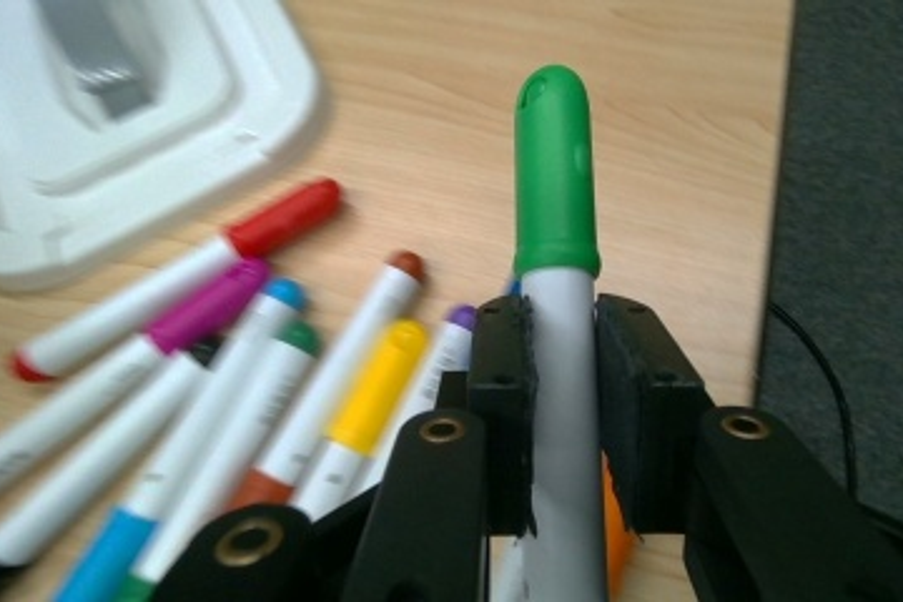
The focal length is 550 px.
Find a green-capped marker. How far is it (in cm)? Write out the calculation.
Pixel: (558, 176)
Opposite edges: (515, 171), (590, 171)
Apparent size = 590 - 515 = 75 px
Real size ~ 1.7 cm
Depth = focal length * real size / apparent size = 550 * 1.7 / 75 = 12.5 cm
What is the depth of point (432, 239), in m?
0.219
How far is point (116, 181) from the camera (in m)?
0.237
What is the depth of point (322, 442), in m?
0.182
